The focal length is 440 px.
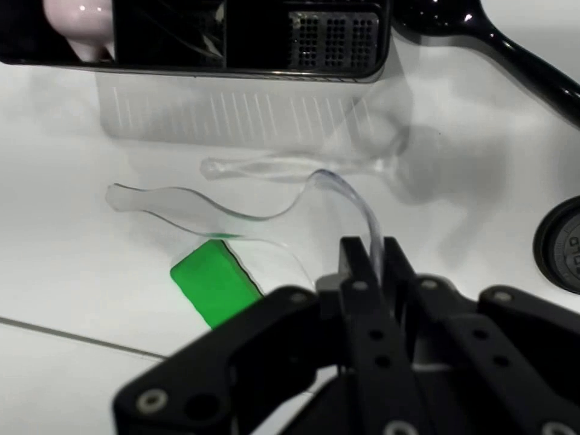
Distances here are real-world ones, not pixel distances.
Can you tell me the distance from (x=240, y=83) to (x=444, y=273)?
0.235 metres

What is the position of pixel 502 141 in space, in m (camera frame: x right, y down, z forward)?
(0.163, -0.059, 0.342)

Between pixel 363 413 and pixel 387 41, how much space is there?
233 millimetres

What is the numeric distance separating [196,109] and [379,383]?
1.121ft

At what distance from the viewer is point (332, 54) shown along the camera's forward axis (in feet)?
1.132

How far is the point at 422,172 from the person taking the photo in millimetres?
359

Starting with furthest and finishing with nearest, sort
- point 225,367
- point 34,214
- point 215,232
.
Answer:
point 34,214 → point 215,232 → point 225,367

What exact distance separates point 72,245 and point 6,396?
7.99 inches

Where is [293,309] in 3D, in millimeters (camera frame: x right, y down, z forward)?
(1, 24, 114)

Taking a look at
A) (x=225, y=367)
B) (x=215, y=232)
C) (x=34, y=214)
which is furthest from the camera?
(x=34, y=214)

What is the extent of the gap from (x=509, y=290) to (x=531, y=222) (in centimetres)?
26.3

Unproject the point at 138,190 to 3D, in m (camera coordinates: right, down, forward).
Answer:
(-0.140, -0.025, 0.409)

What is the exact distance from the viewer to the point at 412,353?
5.04 inches

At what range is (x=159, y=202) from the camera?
1.337ft

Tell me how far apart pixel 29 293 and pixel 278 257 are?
26.8cm

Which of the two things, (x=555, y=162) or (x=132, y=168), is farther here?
(x=132, y=168)

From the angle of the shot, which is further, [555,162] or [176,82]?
[176,82]

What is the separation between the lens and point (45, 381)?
47.3 cm

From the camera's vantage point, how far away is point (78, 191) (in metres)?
0.421

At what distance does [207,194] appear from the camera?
0.398 metres

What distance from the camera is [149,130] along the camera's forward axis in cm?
39.6

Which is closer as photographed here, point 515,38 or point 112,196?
point 515,38

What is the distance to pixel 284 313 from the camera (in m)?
0.112
